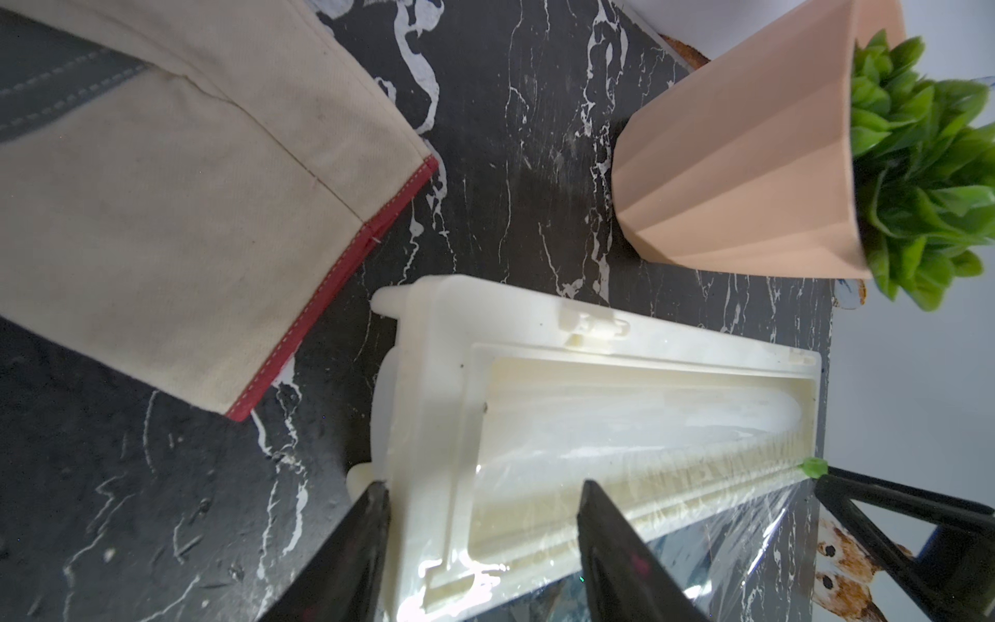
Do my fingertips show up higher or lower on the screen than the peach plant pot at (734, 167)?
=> lower
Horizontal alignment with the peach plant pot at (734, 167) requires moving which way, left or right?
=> right
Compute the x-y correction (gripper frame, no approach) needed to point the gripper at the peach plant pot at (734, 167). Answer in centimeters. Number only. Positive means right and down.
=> (11.9, -6.8)
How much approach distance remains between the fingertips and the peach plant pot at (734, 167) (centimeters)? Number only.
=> 11.4
